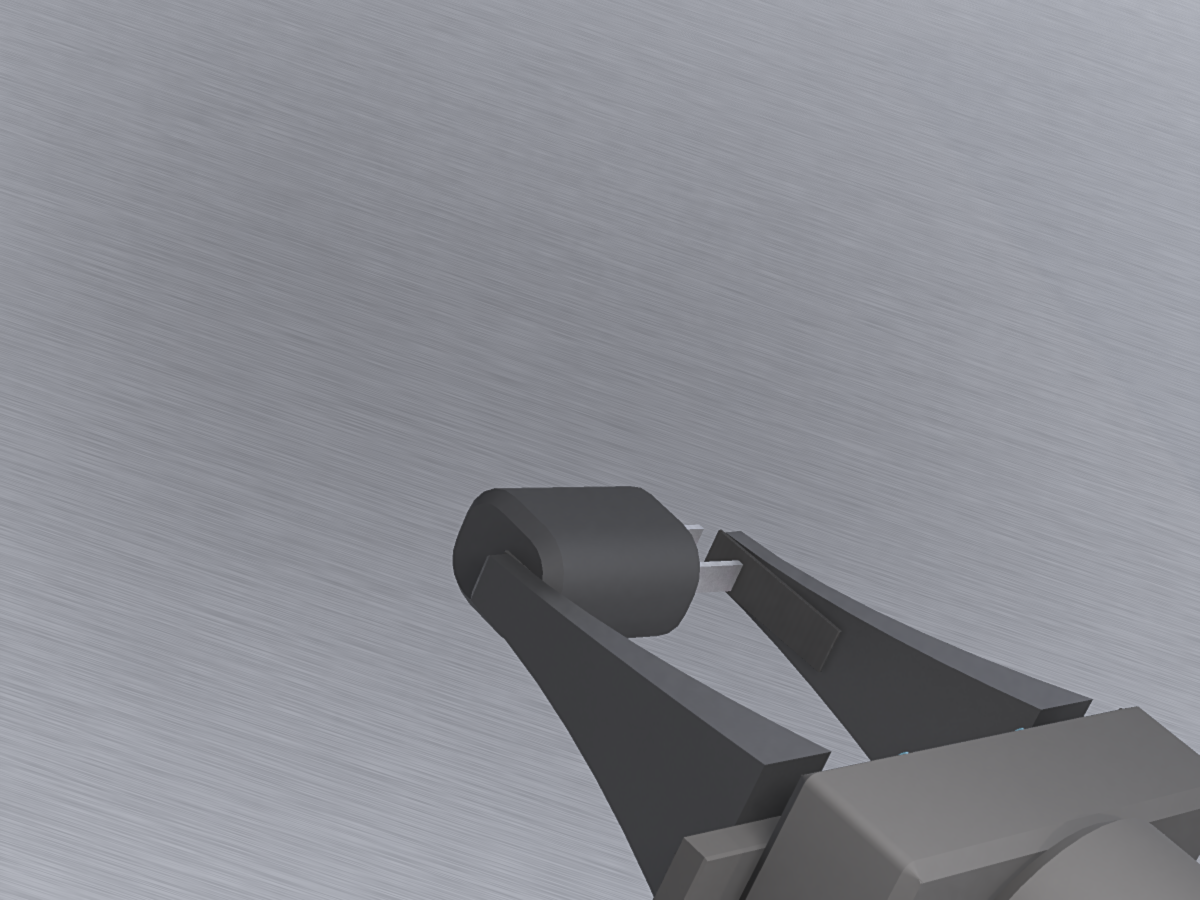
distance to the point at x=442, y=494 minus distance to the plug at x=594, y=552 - 65.4 centimeters
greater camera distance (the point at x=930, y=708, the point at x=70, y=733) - The point at x=70, y=733
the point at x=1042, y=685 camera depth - 49.5 centimeters
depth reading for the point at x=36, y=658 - 98.7 centimeters
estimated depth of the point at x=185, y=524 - 107.5 centimeters
